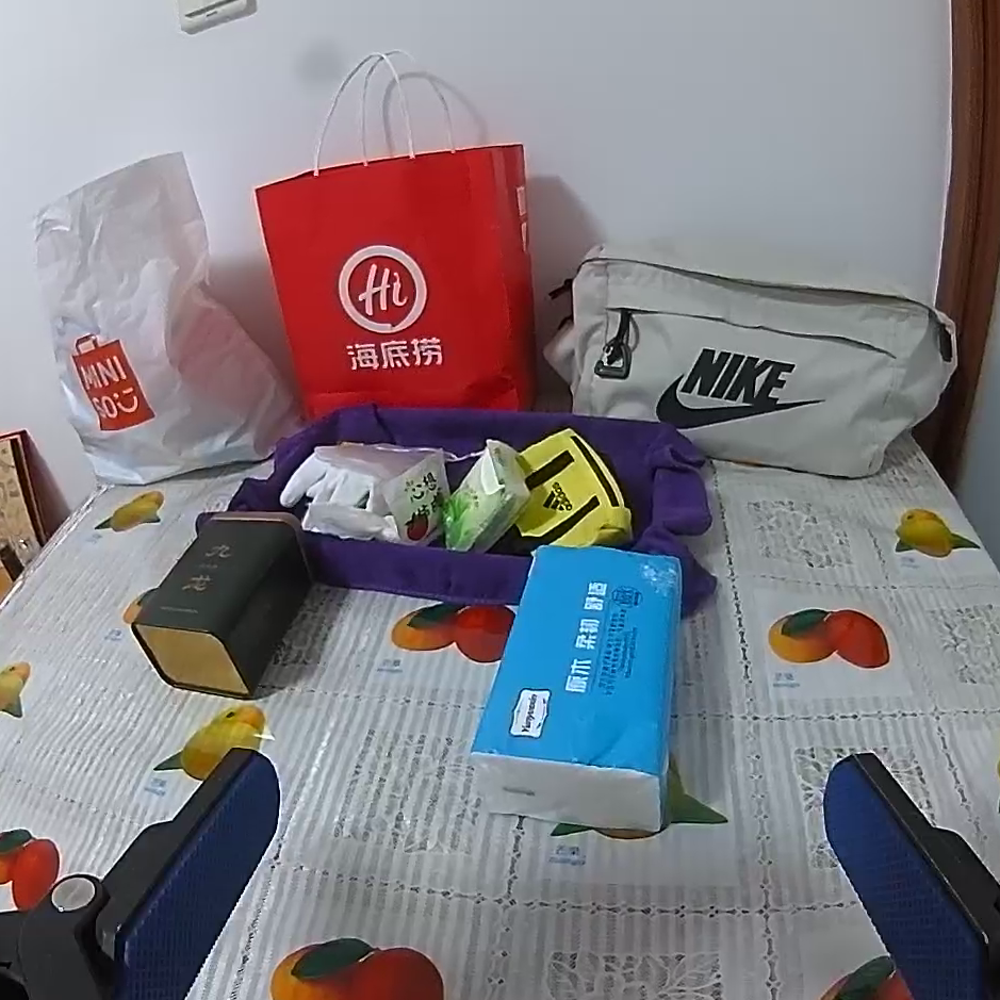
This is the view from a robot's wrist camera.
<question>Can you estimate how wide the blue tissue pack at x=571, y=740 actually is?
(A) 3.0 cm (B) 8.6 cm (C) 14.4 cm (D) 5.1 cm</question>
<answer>(B) 8.6 cm</answer>
